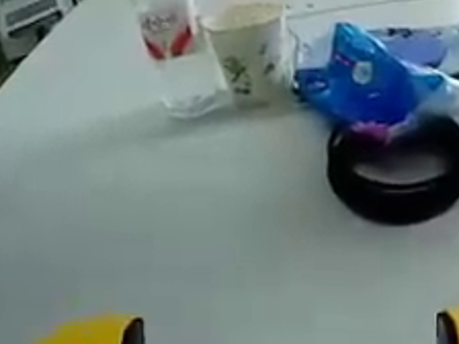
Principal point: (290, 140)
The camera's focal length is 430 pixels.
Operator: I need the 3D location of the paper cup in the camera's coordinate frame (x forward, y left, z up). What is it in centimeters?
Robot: [36.6, 3.5, 6.7]
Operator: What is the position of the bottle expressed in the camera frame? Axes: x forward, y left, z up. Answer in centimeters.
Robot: [34.9, 10.6, 8.7]
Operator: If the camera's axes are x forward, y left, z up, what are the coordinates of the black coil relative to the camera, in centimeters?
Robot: [29.2, -7.7, -2.8]
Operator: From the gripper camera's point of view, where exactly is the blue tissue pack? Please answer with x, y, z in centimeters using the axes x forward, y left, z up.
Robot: [34.7, -5.9, 4.0]
